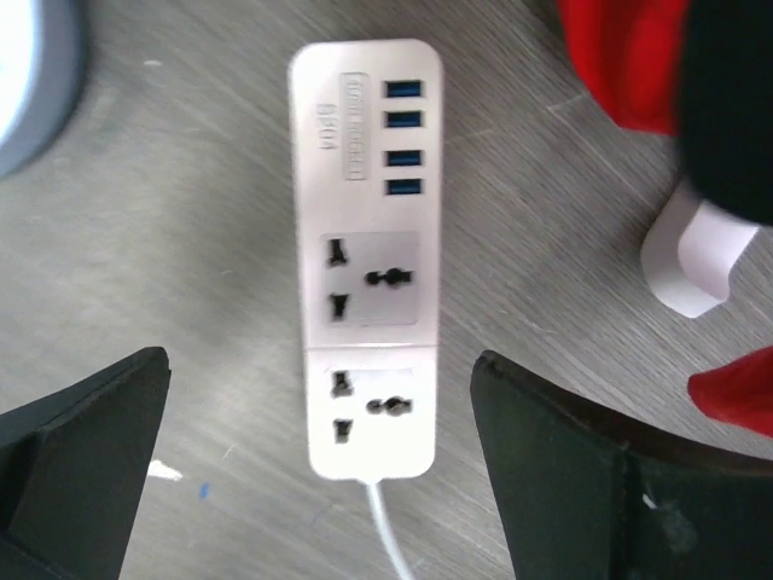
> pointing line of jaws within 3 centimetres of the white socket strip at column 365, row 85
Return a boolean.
false
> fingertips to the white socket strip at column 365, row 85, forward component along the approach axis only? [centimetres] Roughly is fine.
8 centimetres
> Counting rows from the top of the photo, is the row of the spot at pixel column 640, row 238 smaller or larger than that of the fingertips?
smaller
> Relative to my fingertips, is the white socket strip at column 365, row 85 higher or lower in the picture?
higher
